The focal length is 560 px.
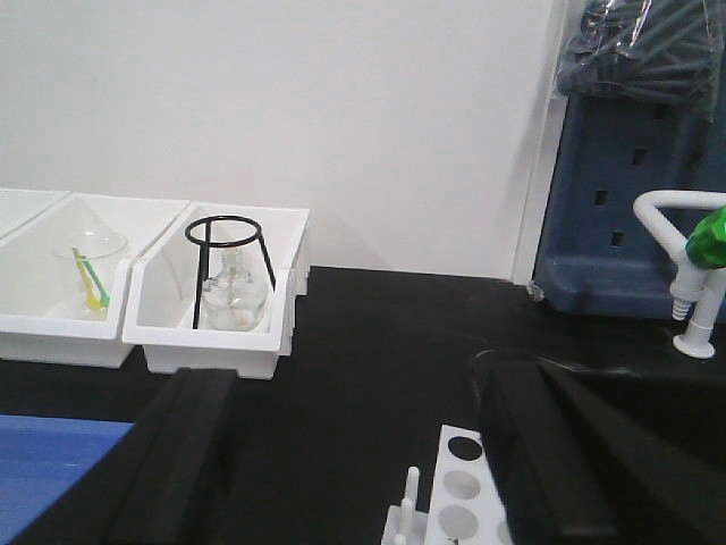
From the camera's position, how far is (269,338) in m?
0.54

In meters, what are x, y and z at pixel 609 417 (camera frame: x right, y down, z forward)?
(0.039, 0.025, 0.090)

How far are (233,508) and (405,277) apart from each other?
42.6cm

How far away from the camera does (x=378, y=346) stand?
641 millimetres

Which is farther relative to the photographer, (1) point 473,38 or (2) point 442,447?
(1) point 473,38

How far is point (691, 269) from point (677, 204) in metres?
0.15

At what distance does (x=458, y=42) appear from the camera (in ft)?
2.24

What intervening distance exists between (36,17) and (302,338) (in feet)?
1.70

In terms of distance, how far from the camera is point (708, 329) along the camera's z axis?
0.65 metres

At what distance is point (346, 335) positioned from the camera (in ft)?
2.16

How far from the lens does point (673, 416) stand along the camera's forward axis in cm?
57.3

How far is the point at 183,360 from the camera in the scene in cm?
56.9

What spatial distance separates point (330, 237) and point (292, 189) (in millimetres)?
89

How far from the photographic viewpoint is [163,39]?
2.298 feet

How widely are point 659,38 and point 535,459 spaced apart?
2.068 ft

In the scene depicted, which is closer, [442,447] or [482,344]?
[442,447]

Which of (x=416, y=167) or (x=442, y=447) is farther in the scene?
(x=416, y=167)

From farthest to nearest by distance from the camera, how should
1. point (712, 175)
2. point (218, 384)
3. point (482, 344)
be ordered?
point (712, 175), point (482, 344), point (218, 384)

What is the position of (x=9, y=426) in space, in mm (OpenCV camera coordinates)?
(-290, 139, 464)

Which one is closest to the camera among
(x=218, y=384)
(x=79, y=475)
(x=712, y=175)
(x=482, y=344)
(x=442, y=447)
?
(x=218, y=384)

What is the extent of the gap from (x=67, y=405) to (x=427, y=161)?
1.637 feet

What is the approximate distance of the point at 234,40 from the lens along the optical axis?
2.282ft

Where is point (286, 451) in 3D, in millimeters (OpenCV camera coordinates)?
(-67, 171, 495)
